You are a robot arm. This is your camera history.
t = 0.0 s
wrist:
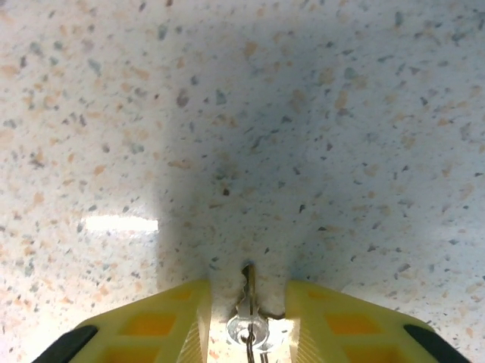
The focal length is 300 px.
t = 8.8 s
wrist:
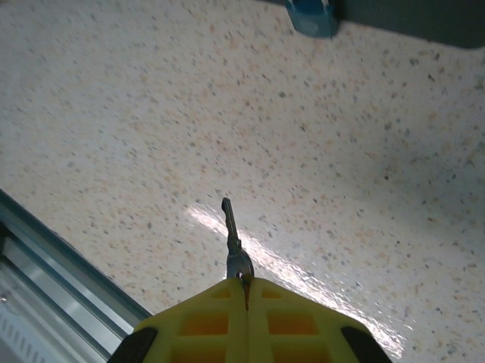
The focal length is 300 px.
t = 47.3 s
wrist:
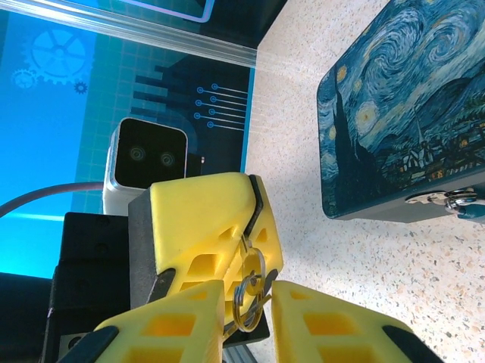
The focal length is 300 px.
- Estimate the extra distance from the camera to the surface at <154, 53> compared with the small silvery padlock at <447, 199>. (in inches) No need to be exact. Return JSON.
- {"result_in": 24}
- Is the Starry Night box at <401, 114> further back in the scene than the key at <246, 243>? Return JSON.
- {"result": true}
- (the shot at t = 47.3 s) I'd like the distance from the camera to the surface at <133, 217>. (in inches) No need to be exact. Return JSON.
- {"result_in": 5}
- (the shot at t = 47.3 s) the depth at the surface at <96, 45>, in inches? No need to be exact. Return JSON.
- {"result_in": 29}
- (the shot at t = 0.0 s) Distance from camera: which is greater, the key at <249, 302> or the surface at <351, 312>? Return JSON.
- {"result": "key at <249, 302>"}
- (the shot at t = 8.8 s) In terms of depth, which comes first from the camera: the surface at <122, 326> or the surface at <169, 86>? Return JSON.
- {"result": "surface at <169, 86>"}
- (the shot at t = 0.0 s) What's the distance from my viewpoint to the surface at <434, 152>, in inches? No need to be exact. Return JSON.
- {"result_in": 3}
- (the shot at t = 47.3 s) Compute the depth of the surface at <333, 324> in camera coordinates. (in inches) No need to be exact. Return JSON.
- {"result_in": 3}
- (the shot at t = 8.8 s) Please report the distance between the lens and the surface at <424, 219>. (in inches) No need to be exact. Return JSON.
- {"result_in": 6}
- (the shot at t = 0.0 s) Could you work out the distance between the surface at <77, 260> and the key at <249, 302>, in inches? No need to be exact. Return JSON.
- {"result_in": 2}
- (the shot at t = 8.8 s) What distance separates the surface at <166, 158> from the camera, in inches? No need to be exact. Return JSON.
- {"result_in": 9}
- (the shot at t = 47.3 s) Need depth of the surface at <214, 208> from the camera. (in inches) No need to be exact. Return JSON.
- {"result_in": 4}
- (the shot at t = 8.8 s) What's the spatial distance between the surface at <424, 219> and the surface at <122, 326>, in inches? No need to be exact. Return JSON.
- {"result_in": 9}
